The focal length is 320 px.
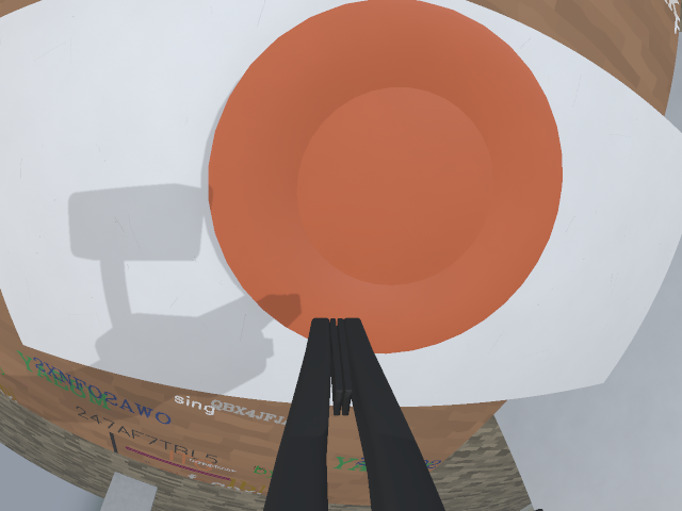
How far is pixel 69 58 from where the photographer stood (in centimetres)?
10.5

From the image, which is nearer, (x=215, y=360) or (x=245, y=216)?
(x=245, y=216)

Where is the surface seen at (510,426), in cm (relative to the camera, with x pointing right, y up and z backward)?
(36.2, -34.9, -54.8)

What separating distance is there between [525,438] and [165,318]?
0.657m

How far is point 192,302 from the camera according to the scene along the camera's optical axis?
176mm

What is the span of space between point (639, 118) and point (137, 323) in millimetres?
375

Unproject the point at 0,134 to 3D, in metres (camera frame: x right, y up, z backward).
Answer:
(-0.211, 0.079, -0.111)

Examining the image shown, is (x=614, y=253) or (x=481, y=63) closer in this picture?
(x=481, y=63)

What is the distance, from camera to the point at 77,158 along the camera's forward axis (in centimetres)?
13.0

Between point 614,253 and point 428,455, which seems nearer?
point 614,253

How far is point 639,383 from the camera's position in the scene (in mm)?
324

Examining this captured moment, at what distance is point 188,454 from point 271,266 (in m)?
0.247

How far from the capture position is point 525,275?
16.9 centimetres

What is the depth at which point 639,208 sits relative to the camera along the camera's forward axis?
0.581ft

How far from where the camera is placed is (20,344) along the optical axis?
185 millimetres

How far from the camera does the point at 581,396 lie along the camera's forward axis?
424 millimetres

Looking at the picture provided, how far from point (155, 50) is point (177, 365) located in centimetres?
19.8
